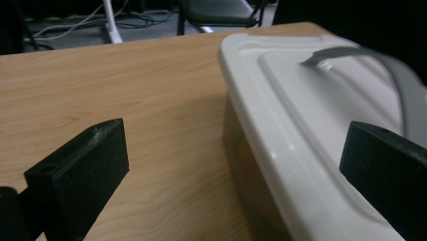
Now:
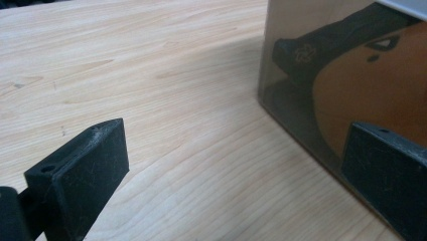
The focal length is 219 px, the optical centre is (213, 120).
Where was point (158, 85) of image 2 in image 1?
[177, 125]
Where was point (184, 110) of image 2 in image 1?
[196, 147]
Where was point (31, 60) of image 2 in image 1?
[81, 98]
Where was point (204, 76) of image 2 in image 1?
[211, 120]
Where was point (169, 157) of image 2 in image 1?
[185, 181]
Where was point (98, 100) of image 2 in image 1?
[133, 135]
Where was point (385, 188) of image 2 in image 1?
on the gripper
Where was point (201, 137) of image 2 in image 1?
[207, 168]
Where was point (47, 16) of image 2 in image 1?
[89, 58]
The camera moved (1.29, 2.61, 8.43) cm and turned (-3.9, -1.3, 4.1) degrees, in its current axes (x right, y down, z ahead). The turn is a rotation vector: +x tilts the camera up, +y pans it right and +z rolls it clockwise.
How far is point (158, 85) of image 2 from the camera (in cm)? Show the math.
Same point in image 1: (177, 125)
Lens distortion: small
With the camera's turn undone = (177, 125) rotated by (3.9, 1.3, -4.1) degrees = (182, 112)
Disparity in y = 112 - 85 = 27 px
Pixels from centre = 112 - 120 = -8 px
Depth = (focal length * move down - pixels from centre * move ahead) / disparity = (219 * 2.61 - (-8) * 8.43) / 27 = (571.59 - (-67.44)) / 27 = 639.03 / 27 = 23.7 cm
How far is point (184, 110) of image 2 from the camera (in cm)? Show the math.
Same point in image 1: (196, 147)
Lens distortion: small
With the camera's turn undone = (196, 147) rotated by (3.9, 1.3, -4.1) degrees = (203, 133)
Disparity in y = 133 - 110 = 23 px
Pixels from centre = 133 - 120 = 13 px
Depth = (focal length * move down - pixels from centre * move ahead) / disparity = (219 * 2.61 - 13 * 8.43) / 23 = (571.59 - 109.59) / 23 = 462 / 23 = 20.1 cm
